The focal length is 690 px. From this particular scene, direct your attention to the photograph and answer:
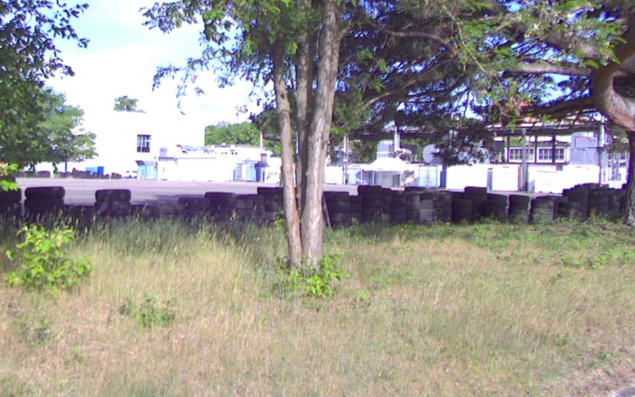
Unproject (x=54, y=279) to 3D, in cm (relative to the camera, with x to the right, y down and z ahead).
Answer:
(-235, 71, 592)

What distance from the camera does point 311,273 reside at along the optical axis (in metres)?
7.44

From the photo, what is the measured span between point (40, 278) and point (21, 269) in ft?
0.72

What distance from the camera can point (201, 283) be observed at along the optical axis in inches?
270

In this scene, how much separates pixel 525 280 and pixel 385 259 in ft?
6.06

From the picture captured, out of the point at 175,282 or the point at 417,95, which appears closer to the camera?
the point at 175,282

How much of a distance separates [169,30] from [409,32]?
5.97 meters

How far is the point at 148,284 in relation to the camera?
6.78 meters

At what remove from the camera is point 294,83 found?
7.71 meters

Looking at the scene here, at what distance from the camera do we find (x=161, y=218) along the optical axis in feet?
33.5

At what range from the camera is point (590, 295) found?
24.9 feet

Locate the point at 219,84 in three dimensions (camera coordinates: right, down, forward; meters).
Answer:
(-1.18, -1.33, 8.28)

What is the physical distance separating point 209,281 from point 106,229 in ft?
10.3

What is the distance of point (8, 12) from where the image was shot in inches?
260

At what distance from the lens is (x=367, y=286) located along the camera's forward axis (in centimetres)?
773

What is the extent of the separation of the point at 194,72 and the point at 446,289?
3468 millimetres

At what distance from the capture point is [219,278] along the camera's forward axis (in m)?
7.35

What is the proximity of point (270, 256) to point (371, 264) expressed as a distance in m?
1.29

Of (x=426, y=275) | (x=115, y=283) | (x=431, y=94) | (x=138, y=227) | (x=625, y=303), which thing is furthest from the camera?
(x=431, y=94)

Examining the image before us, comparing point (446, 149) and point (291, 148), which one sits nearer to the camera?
point (291, 148)

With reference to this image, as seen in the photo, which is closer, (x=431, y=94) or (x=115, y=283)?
(x=115, y=283)

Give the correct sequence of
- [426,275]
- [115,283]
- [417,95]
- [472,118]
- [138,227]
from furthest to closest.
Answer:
[472,118] → [417,95] → [138,227] → [426,275] → [115,283]

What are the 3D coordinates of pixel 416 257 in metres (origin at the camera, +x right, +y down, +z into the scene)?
(1.22, 0.72, 9.42)
